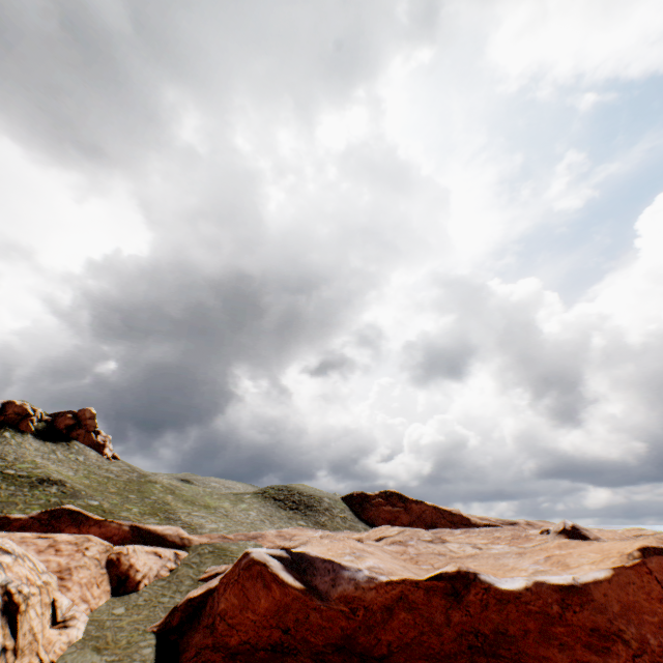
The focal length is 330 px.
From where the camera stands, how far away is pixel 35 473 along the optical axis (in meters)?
42.0

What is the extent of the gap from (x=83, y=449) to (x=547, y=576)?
229ft

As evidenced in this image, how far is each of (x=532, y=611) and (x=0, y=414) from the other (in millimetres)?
72598

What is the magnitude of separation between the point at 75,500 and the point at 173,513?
34.9ft

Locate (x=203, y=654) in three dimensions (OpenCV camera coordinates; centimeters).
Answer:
(-645, 1626, 1670)

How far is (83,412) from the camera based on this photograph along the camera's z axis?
210 ft

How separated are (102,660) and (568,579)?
22.3 m

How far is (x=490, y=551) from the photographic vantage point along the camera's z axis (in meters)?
23.4

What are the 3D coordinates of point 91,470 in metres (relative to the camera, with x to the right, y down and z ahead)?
(-37.32, 21.69, 51.59)

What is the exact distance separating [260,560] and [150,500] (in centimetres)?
3515

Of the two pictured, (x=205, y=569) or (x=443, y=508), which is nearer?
(x=205, y=569)

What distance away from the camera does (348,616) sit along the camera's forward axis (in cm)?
1568

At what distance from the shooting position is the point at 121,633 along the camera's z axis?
18.6m

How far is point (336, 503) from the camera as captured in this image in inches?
2343

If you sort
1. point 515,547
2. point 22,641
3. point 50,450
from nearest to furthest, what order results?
point 22,641, point 515,547, point 50,450

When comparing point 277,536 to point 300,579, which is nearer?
point 300,579

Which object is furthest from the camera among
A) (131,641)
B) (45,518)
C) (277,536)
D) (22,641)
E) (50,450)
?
(50,450)

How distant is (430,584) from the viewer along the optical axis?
50.9 ft

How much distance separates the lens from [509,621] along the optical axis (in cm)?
1445

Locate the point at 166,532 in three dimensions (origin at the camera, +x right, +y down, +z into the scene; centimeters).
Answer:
(-1547, 1886, 3103)

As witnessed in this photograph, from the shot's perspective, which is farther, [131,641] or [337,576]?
[131,641]

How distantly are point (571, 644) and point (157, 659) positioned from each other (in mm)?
19428

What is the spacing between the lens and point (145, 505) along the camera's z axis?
4200 centimetres
